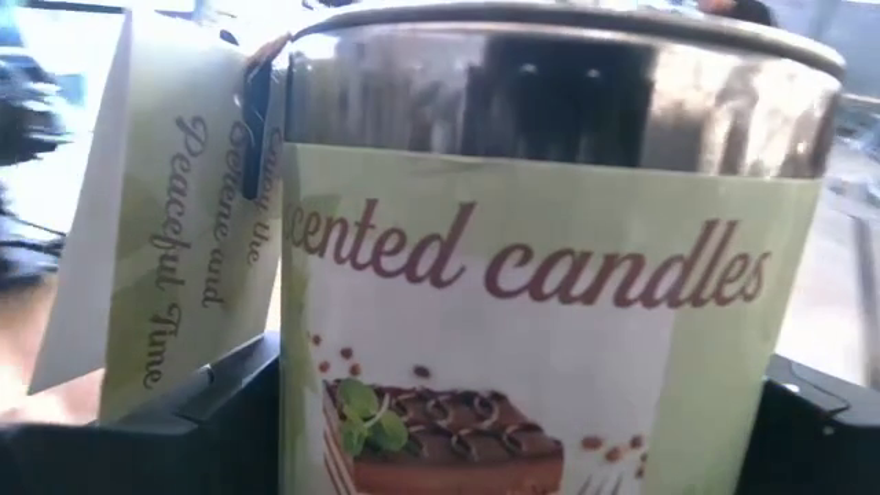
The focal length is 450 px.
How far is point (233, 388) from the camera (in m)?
0.065
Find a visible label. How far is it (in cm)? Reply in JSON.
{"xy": [536, 303], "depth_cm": 5.0}
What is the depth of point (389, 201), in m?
0.052
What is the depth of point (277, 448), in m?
0.076
